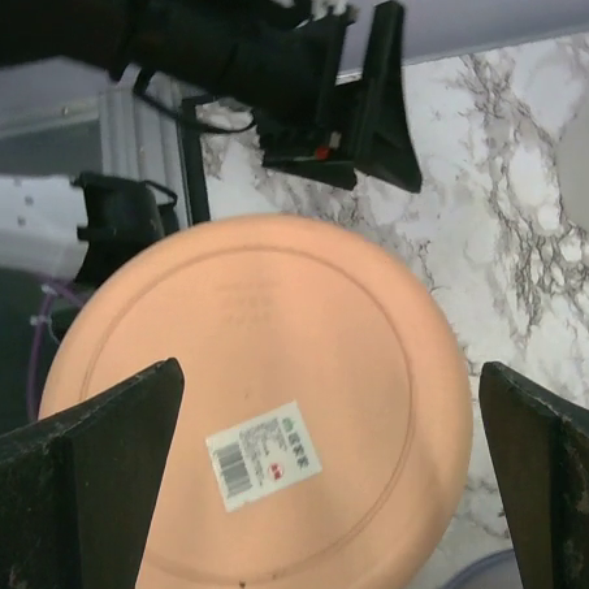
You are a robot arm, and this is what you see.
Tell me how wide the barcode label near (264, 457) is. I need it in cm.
4.1 cm
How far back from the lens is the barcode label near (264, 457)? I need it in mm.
I'd estimate 216 mm.
